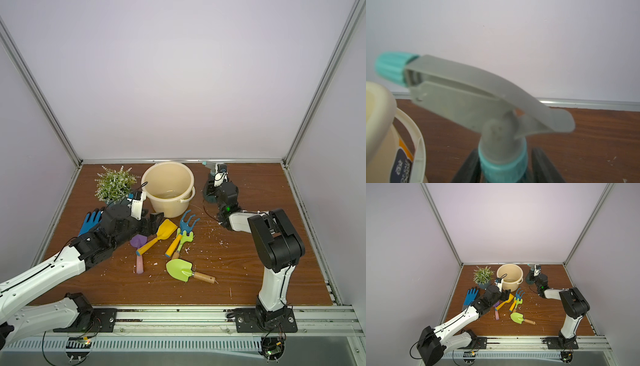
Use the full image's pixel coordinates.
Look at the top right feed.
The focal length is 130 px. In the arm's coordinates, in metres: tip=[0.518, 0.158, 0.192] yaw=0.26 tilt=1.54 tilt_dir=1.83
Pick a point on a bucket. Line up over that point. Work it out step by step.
Bucket: at (372, 90)
Going straight down, the gripper lands at: (502, 155)
Error right in the picture ≈ -0.143 m
Error up in the picture ≈ 0.061 m
Picture right, in the arm's axes = (cos(yaw), sin(yaw)) = (cos(0.26), sin(0.26)) = (0.966, 0.257)
Picture up, in the arm's axes = (-sin(yaw), cos(yaw)) = (-0.257, 0.966)
Move = error right × picture right + error up × picture up = -0.143 × (0.966, 0.257) + 0.061 × (-0.257, 0.966) = (-0.154, 0.022) m
New position = tip + move = (0.518, 0.158) + (-0.154, 0.022) = (0.364, 0.180) m
Length of the move = √((-0.154)² + 0.022²) = 0.156 m
Already lined up (within 0.02 m)? 0.156 ≥ 0.02, so no
